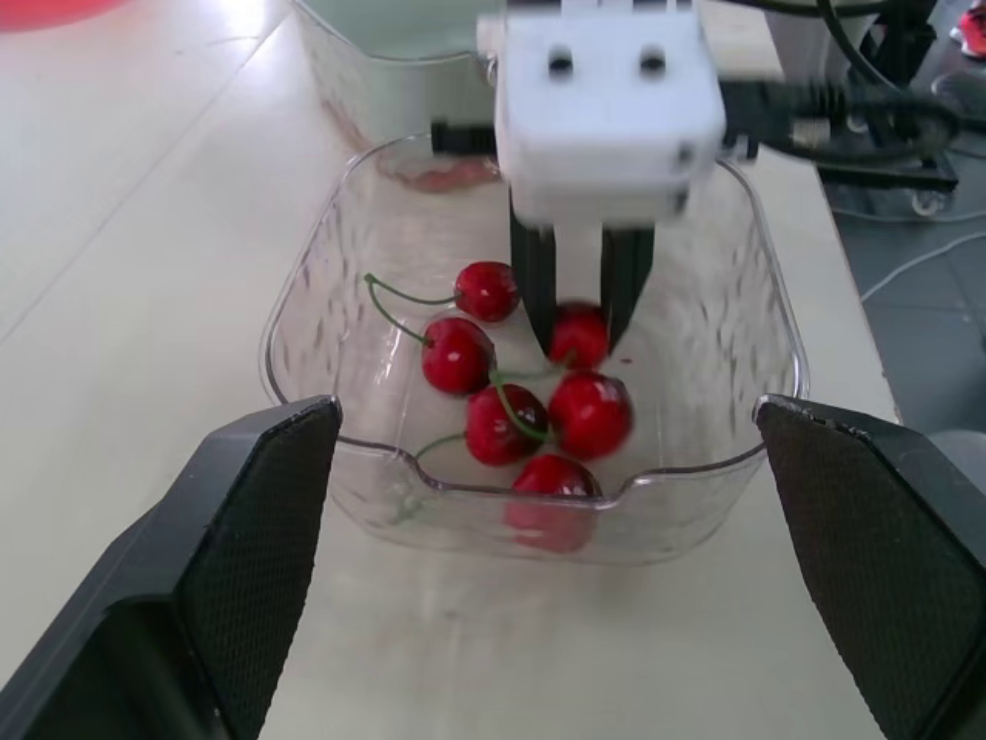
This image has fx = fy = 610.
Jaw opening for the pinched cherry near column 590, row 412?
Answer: 2.8 centimeters or so.
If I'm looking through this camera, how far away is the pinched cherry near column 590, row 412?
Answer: The pinched cherry near column 590, row 412 sits about 20.5 centimeters away.
